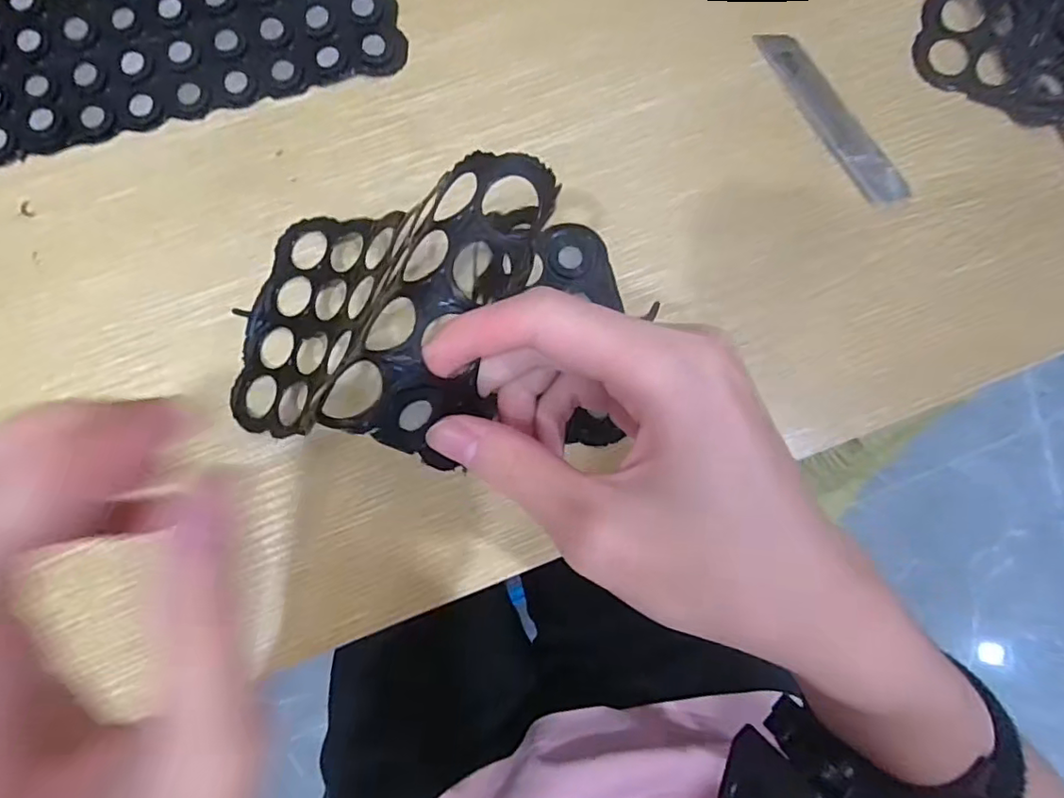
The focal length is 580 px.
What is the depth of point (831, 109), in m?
0.27
